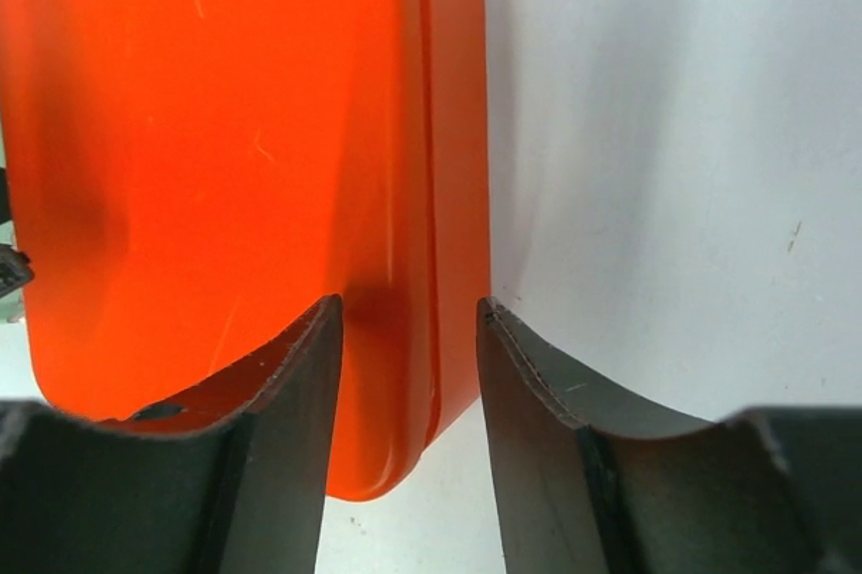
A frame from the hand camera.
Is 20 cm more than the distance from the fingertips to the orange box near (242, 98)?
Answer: yes
